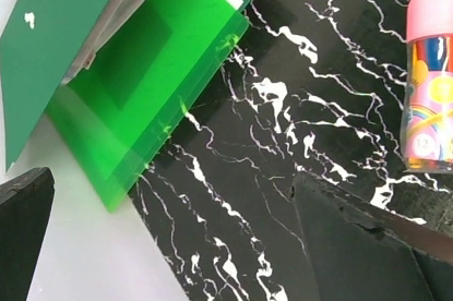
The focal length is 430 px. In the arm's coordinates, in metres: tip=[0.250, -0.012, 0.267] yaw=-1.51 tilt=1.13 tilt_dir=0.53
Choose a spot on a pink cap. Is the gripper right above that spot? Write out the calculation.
Pink cap: at (446, 13)
Where the gripper would land: (398, 169)
Offset right in the image ≈ 0.044 m
Offset up in the image ≈ 0.108 m
Image right, in the arm's axes = (cos(yaw), sin(yaw)) = (cos(-1.51), sin(-1.51)) = (0.061, -0.998)
Image up, in the arm's axes = (-sin(yaw), cos(yaw)) = (0.998, 0.061)
Move = offset right × image right + offset up × image up = 0.044 × (0.061, -0.998) + 0.108 × (0.998, 0.061) = (0.110, -0.037) m
Target = tip + move = (0.250, -0.012) + (0.110, -0.037) = (0.360, -0.049) m
Length of the move = √(0.110² + (-0.037)²) = 0.116 m
Lined up (within 0.02 m)? 0.116 ≥ 0.02, so no
